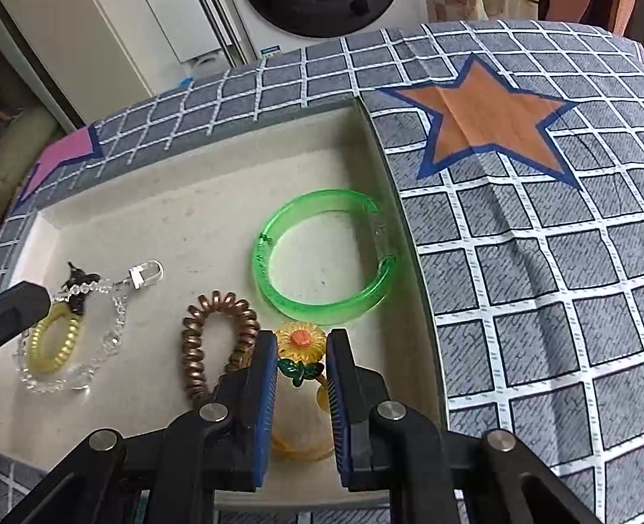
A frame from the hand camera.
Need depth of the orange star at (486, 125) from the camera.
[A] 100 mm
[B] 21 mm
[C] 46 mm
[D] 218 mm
D

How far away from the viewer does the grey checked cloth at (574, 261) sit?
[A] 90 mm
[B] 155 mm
B

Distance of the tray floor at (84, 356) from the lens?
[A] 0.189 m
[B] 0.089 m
A

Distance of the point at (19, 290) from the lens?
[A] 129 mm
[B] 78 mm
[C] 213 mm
A

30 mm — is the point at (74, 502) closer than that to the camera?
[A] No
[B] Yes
A

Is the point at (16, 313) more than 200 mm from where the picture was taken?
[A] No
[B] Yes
A

